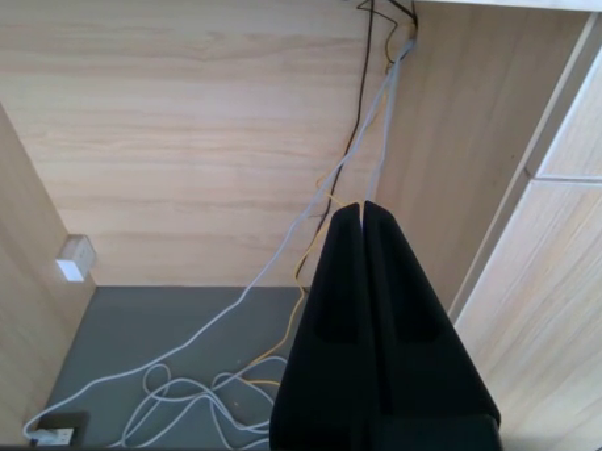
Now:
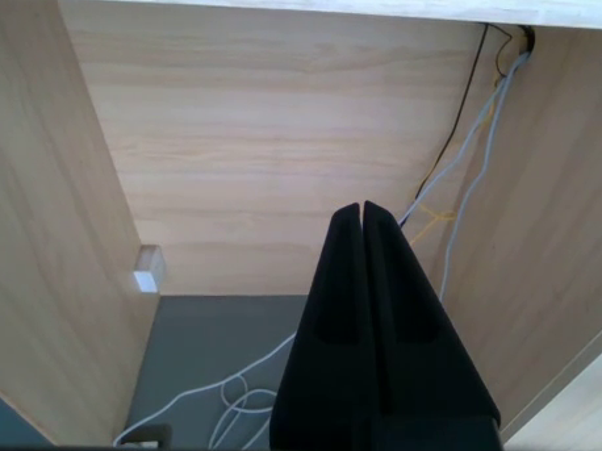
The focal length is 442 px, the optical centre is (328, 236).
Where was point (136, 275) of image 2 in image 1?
[59, 264]
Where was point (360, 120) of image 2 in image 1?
[264, 109]
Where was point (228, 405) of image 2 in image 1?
[147, 393]
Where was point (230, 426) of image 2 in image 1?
[147, 415]
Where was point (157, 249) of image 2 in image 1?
[83, 238]
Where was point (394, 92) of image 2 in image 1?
[294, 81]
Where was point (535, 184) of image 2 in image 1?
[414, 171]
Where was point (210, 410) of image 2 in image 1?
[130, 399]
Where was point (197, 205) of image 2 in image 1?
[118, 195]
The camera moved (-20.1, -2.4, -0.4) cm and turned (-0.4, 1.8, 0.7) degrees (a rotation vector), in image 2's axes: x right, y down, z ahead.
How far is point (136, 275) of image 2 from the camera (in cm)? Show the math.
Match in image 1: (59, 264)
Lens distortion: small
Without the rotation = (59, 264) rotated by (0.4, -1.8, -0.7) degrees = (40, 265)
Parallax in x = 40 − 136 = -96 px
Pixels from centre = 40 − 328 = -288 px
Depth = (focal length × move right − pixels from centre × move ahead) / parallax = (442 × (-20.1) − (-288) × (-0.4)) / (-96) = (-8884.2 − 115.2) / (-96) = -8999.4 / (-96) = 93.7 cm
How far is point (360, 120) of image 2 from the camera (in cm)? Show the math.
Match in image 1: (264, 109)
Lens distortion: small
Without the rotation = (264, 109) rotated by (0.4, -1.8, -0.7) degrees = (248, 106)
Parallax in x = 248 − 360 = -112 px
Pixels from centre = 248 − 328 = -80 px
Depth = (focal length × move right − pixels from centre × move ahead) / parallax = (442 × (-20.1) − (-80) × (-0.4)) / (-112) = (-8884.2 − 32) / (-112) = -8916.2 / (-112) = 79.6 cm
